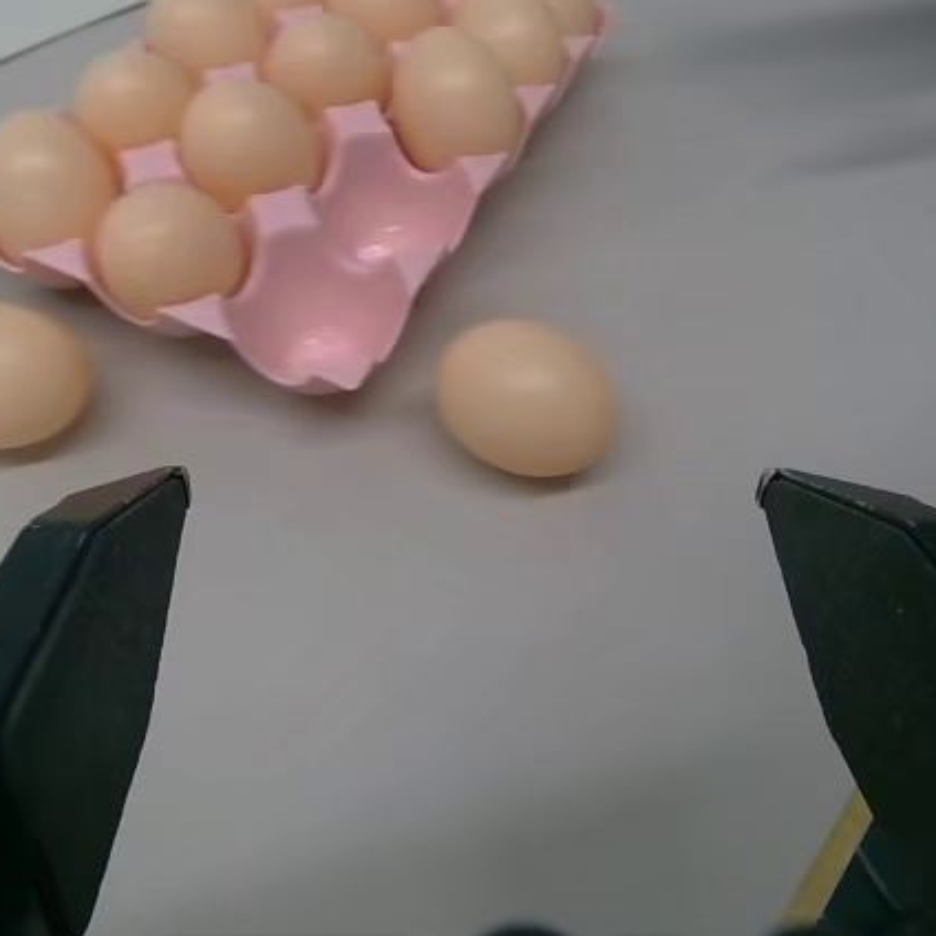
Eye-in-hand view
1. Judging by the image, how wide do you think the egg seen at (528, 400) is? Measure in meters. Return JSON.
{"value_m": 0.043}
